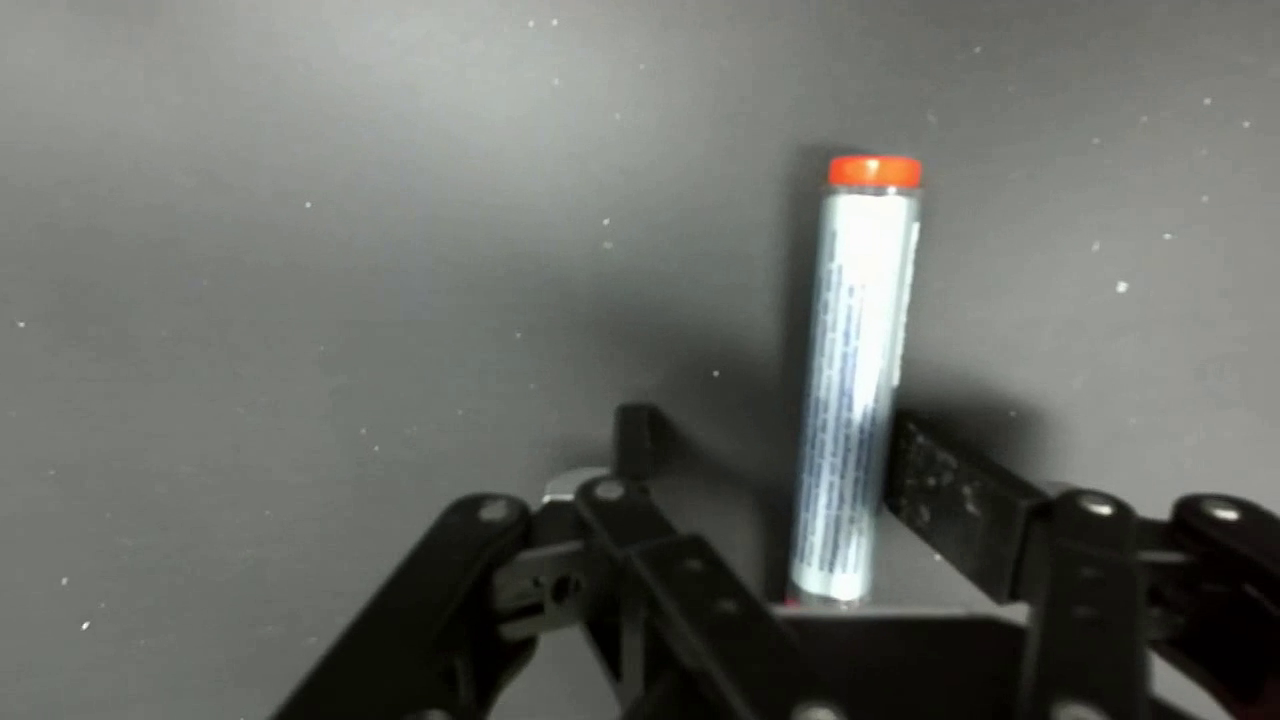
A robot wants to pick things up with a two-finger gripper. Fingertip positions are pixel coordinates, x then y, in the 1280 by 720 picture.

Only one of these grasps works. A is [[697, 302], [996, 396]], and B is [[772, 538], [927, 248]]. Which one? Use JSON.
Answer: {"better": "A", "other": "too_narrow"}

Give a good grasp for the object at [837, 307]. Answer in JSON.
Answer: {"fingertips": [[750, 382], [940, 398]]}

